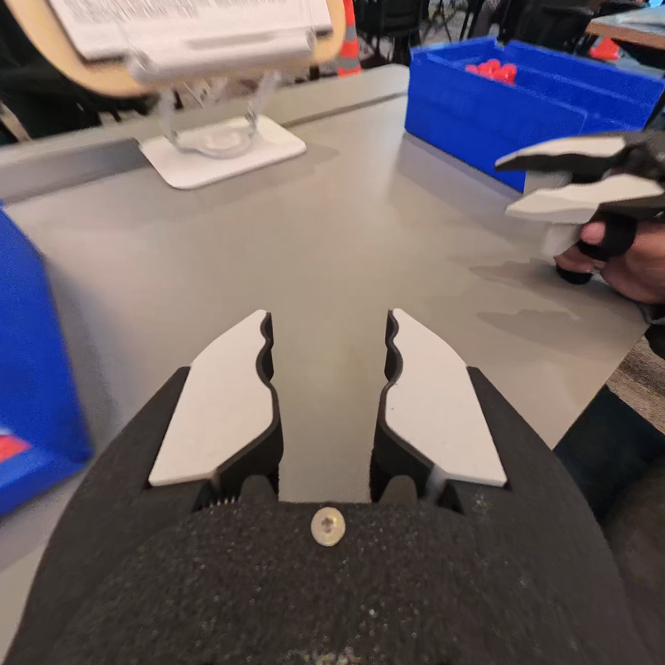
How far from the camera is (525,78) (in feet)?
1.574

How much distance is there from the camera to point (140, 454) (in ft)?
0.212

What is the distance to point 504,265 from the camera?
31.6 cm

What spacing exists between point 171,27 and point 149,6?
0.019 metres

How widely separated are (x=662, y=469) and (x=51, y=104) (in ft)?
6.916

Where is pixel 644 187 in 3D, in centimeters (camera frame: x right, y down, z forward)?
(22.2, -10.3, 19.9)

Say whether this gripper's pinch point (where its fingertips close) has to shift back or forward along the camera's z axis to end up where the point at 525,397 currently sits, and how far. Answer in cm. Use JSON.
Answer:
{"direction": "forward", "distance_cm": 8.5}

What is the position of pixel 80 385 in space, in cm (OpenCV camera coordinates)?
(-20.3, 4.3, 22.5)

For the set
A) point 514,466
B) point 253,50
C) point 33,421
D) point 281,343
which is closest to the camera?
point 514,466

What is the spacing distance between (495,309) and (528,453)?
251 mm

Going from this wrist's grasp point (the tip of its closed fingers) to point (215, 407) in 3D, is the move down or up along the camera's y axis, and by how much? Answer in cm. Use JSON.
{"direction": "down", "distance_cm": 3.0}

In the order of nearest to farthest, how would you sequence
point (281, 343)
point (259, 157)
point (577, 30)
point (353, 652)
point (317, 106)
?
point (353, 652)
point (281, 343)
point (259, 157)
point (317, 106)
point (577, 30)

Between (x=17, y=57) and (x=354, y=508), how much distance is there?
1.923 metres

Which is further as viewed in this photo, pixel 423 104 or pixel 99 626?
pixel 423 104

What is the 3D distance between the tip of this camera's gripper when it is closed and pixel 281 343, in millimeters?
120

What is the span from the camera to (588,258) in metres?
0.261

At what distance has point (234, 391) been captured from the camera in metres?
0.081

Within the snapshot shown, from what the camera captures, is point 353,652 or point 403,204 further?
point 403,204

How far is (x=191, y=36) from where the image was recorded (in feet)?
0.937

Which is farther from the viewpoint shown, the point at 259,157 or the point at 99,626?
the point at 259,157

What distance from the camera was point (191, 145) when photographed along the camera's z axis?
44.0cm

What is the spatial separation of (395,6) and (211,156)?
2950 millimetres

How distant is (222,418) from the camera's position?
0.073m

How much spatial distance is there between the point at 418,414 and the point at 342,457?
144 millimetres

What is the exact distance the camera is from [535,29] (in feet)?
4.916

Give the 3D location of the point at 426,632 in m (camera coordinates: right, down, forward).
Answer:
(0.013, 0.041, 0.038)

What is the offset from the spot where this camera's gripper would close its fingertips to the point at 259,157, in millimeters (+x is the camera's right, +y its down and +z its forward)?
(-113, -262, 290)
